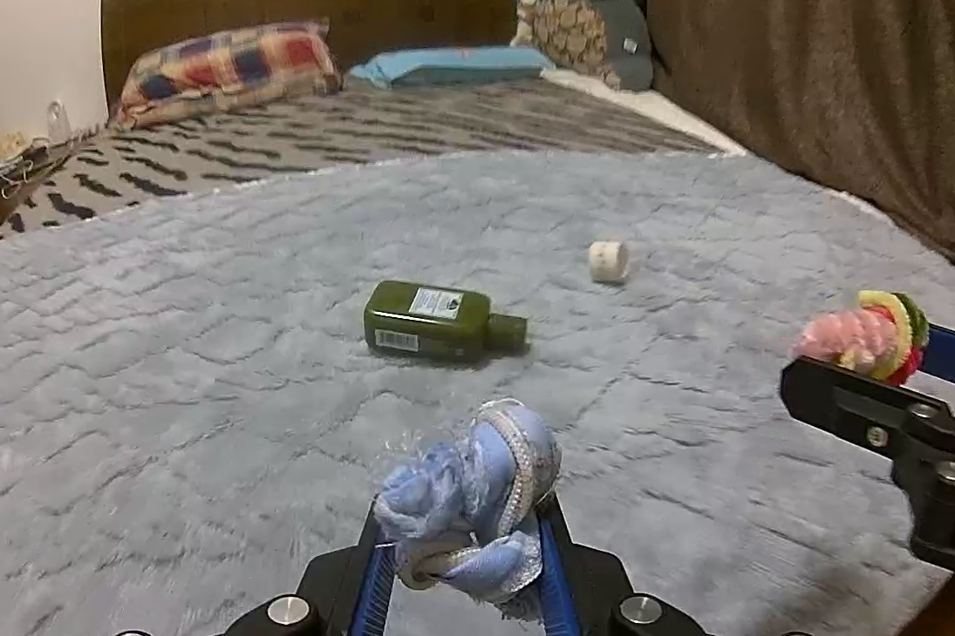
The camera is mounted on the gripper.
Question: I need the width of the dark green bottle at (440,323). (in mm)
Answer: 53 mm

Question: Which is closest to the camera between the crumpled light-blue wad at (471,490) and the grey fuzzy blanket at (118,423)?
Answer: The crumpled light-blue wad

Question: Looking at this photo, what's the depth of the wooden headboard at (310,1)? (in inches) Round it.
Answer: 57 in

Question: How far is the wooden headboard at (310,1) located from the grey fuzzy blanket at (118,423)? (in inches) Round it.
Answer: 69 in

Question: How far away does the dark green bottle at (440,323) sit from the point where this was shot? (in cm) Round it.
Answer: 34 cm

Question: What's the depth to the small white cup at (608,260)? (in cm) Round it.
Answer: 42 cm

